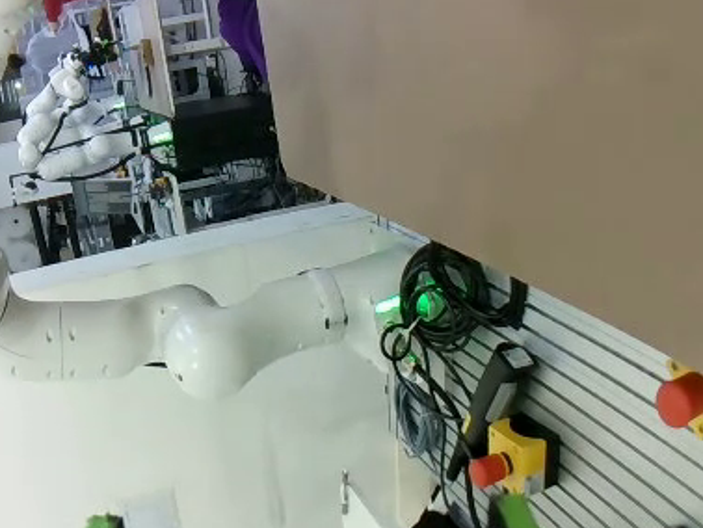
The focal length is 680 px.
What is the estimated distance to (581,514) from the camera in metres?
0.689

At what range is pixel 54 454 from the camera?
113.7 cm

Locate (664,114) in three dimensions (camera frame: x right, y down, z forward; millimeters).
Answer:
(203, -97, 398)

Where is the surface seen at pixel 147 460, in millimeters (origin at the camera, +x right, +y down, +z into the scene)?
(-375, 367, 1189)

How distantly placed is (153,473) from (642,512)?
0.910m

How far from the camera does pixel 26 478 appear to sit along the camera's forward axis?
1132 millimetres

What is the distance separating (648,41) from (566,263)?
193 millimetres

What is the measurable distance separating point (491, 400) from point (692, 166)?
44.0 centimetres

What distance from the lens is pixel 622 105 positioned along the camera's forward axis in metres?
0.429

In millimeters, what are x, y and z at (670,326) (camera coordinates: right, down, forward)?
(221, 38, 430)

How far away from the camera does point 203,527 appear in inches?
49.30

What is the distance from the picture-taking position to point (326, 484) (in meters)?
1.314

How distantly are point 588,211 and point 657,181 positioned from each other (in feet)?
0.254

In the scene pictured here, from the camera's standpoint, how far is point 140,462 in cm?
118.6

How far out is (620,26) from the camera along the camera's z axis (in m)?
0.413

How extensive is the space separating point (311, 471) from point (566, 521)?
26.76 inches

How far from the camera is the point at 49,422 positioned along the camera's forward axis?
3.686 ft
